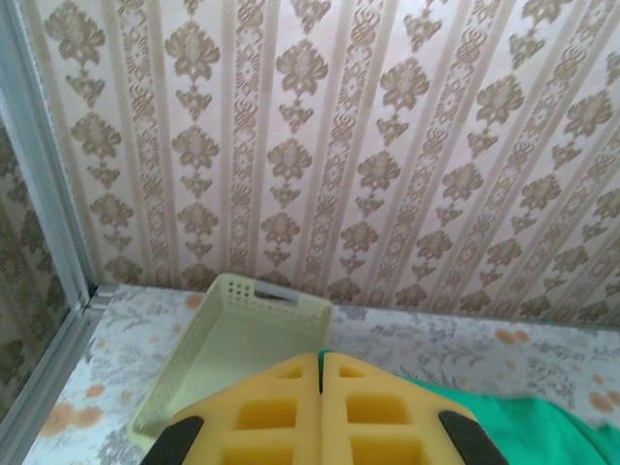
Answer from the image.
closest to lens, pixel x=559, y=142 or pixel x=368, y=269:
pixel x=559, y=142
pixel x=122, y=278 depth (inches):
28.4
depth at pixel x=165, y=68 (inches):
19.4
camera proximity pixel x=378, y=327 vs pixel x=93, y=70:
pixel x=93, y=70
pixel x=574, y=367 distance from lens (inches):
28.5
